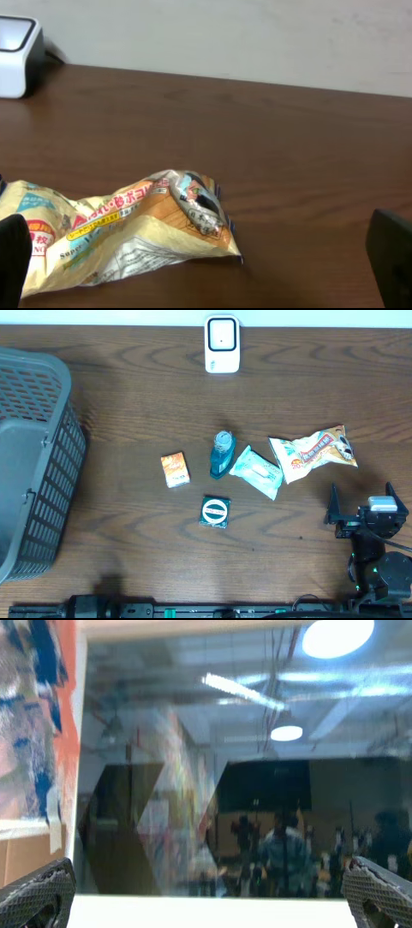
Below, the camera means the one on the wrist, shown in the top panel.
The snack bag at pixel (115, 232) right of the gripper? no
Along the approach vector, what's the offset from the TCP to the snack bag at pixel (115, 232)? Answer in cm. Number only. 10.6
